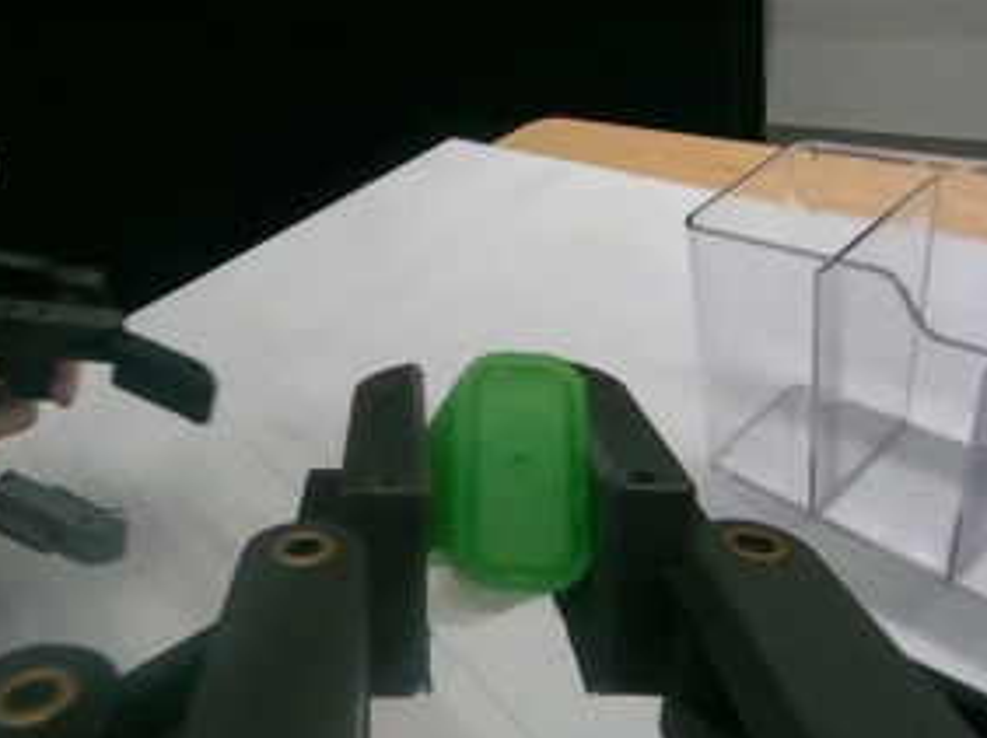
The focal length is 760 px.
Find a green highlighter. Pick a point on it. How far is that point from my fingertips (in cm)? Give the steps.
Where the fingertips would meet: pixel (475, 428), depth ~ 11.2 cm
Green highlighter: pixel (512, 498), depth ~ 8.2 cm
Forward = object depth - fingertip depth = 8.2 - 11.2 = -3.0 cm
Right of the fingertips ~ 0.2 cm
Down from the fingertips ~ 0.6 cm
Distance = sqrt(forward**2 + right**2 + down**2) = sqrt((-3.0)**2 + 0.2**2 + 0.6**2) = 3.1 cm
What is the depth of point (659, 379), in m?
0.327
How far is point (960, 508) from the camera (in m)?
0.202
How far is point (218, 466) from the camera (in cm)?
36.9
